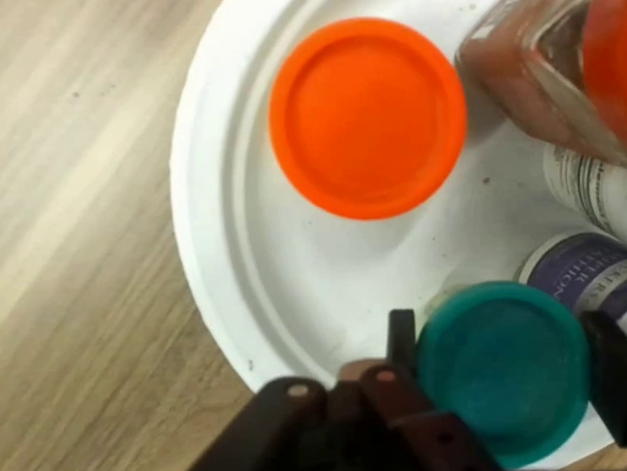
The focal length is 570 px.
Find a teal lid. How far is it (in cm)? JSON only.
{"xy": [501, 345], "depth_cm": 16.3}
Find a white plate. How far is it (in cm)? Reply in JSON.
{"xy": [301, 275], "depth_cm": 21.5}
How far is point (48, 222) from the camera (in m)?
0.20
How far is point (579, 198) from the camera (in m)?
0.18
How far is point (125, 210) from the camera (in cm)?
20.3
